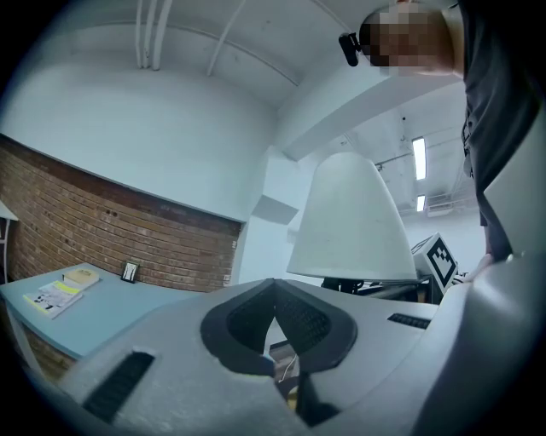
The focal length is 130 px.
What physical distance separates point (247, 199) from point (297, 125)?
88.1 cm

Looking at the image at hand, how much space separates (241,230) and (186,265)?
57.3cm

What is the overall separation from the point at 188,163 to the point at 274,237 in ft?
3.304

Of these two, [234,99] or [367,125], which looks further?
[367,125]

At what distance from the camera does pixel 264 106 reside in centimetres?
153.9

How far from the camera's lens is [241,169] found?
47.24 inches

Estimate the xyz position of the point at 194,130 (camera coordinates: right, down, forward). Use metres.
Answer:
(-0.730, -0.799, 0.966)

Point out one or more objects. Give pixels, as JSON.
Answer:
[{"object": "lamp", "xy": [350, 222]}]

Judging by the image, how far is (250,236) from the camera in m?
1.075

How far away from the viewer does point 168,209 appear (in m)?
0.893

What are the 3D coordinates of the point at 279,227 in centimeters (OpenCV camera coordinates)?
(6.2, 11.8, 125.9)

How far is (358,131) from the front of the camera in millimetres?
1887

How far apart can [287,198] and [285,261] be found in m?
0.622

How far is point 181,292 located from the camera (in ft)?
2.711

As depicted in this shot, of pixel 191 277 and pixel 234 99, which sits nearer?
pixel 191 277

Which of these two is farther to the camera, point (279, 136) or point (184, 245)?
point (279, 136)

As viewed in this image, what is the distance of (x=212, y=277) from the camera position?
1007 mm

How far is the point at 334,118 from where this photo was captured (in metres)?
0.773
